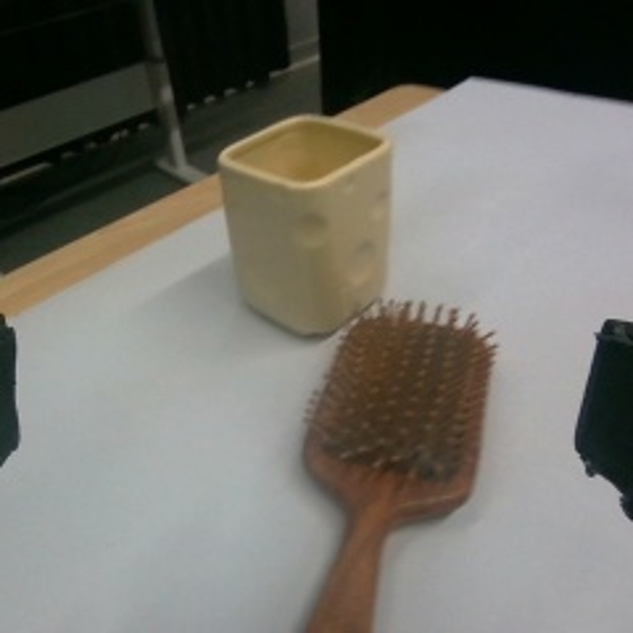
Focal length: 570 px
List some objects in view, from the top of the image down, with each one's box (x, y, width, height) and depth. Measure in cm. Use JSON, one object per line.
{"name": "yellow square cup", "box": [219, 116, 174, 219], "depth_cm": 30.5}
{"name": "brown wooden hairbrush", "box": [303, 301, 193, 332], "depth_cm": 27.9}

